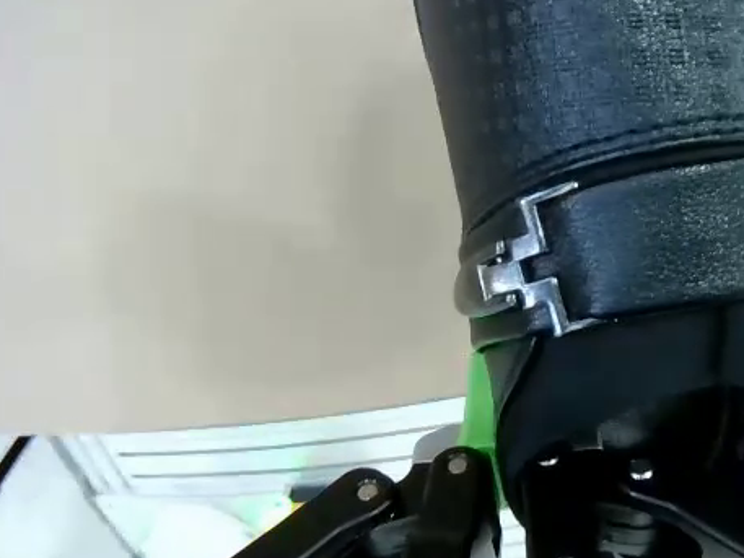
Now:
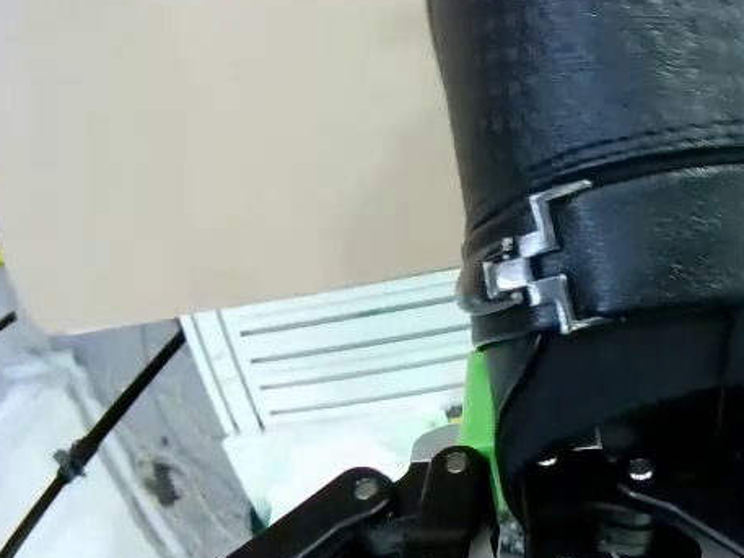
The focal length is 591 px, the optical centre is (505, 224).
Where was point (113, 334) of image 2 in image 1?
hidden
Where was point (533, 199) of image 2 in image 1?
moved
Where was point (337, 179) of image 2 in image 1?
[78, 342]
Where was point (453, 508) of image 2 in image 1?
on the gripper
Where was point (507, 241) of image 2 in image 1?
moved
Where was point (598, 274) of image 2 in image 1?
moved
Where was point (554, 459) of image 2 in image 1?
on the gripper
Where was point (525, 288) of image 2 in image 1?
moved
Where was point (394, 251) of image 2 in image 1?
[149, 412]
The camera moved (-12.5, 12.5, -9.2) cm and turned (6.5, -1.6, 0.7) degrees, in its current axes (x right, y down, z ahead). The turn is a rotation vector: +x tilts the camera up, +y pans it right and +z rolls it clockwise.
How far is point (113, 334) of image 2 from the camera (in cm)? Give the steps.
Match in image 1: hidden, so can't triangulate
Depth by eye: about 128.4 cm
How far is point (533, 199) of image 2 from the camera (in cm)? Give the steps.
Match in image 1: it moved, so can't triangulate
Depth by eye: about 9.1 cm
